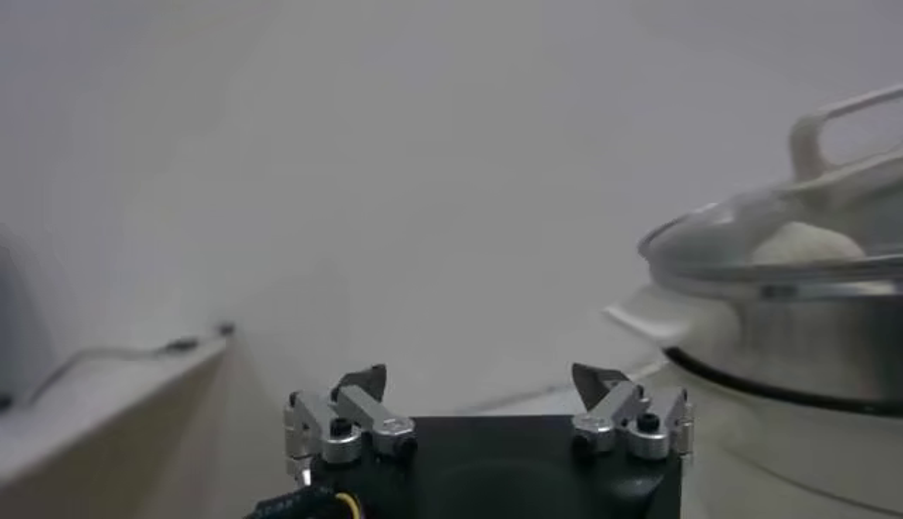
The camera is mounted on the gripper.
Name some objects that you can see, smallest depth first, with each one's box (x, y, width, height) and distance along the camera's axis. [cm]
white electric steamer pot: [605, 86, 298, 433], 22.3 cm
glass pot lid: [639, 85, 264, 196], 39.9 cm
black cable: [25, 323, 209, 83], 59.1 cm

